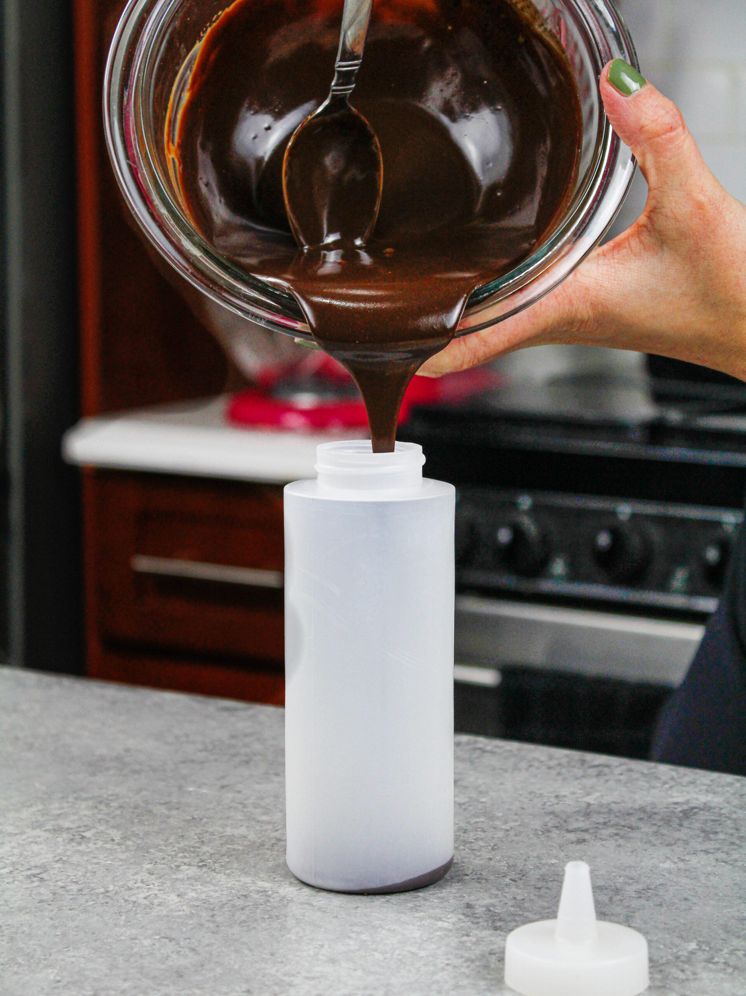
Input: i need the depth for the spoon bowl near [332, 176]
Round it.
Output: The depth at the spoon bowl near [332, 176] is 83 cm.
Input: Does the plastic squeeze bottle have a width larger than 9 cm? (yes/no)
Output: No
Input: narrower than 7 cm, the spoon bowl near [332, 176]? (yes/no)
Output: Yes
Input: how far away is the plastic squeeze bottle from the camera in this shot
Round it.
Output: The image puts the plastic squeeze bottle at a depth of 76 cm.
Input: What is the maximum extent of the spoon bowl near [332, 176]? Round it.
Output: Physically, the spoon bowl near [332, 176] is about 6 cm in length.
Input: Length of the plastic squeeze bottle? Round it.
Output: The object referred to as the plastic squeeze bottle is roughly 17 cm long.
